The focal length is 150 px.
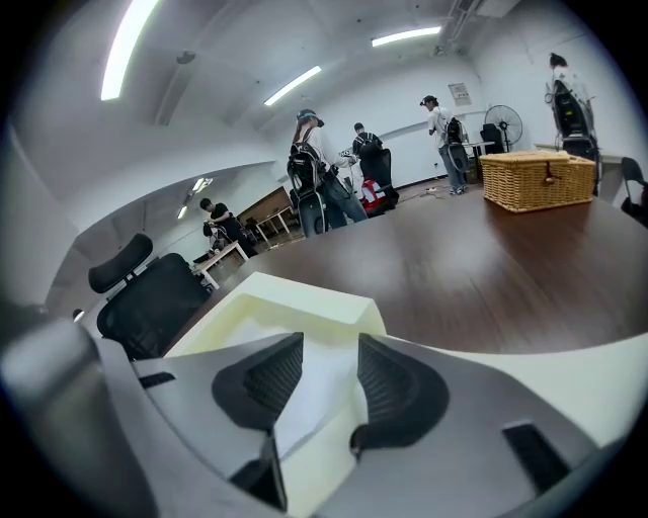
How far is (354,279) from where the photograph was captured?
0.752ft

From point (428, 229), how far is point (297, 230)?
4591mm

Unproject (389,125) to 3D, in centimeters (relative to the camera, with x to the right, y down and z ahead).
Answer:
(144.5, -317.8, 278.8)

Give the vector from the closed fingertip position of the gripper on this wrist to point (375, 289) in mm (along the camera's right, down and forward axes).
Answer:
(69, -14, 88)

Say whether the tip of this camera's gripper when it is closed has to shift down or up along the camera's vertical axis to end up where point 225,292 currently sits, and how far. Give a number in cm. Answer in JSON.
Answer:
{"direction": "down", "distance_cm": 4.9}

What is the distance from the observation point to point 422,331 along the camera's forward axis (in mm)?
124

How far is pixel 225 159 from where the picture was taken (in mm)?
2525

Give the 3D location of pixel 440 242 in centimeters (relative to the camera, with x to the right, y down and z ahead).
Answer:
(17.5, -2.8, 20.5)

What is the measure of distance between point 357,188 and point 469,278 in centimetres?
440.7

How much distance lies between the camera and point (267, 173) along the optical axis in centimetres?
429.6

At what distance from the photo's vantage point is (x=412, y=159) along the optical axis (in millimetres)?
3117

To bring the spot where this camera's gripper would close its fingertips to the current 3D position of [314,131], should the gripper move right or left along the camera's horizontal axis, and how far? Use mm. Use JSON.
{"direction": "left", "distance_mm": 104}

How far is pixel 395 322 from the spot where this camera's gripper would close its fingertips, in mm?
87

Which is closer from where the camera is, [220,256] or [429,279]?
[429,279]

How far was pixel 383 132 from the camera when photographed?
2.917m

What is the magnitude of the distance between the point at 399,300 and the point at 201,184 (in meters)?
5.948

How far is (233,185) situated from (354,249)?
21.046 feet

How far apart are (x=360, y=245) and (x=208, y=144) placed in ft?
12.651

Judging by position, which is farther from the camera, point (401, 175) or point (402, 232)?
point (401, 175)

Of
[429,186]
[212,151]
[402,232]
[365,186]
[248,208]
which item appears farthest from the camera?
[248,208]

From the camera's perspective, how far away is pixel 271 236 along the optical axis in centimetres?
569.1

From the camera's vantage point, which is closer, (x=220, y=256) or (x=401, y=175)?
(x=220, y=256)

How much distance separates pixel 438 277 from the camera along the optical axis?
6.34 inches

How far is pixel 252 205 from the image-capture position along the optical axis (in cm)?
524.3

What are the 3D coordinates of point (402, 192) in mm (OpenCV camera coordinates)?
(1775, -1614, 3278)

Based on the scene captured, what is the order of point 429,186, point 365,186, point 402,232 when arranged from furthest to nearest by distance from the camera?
point 429,186, point 365,186, point 402,232

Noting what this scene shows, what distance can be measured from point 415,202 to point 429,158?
1815mm
